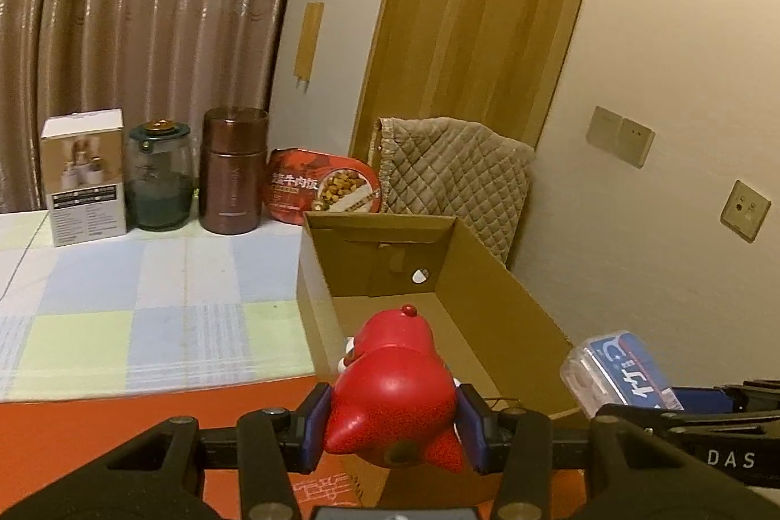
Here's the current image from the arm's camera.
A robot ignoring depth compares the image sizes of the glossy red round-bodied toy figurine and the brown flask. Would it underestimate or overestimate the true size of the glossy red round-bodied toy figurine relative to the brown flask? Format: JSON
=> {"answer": "overestimate"}
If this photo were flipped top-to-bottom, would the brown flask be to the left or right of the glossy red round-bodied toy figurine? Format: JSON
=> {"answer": "left"}
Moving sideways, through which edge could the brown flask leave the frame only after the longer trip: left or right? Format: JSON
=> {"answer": "right"}
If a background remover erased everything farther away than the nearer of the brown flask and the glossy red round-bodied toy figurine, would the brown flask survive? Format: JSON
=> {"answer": "no"}
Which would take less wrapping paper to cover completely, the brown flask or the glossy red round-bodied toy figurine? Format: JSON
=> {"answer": "the glossy red round-bodied toy figurine"}
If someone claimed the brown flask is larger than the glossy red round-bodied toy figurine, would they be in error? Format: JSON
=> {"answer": "no"}
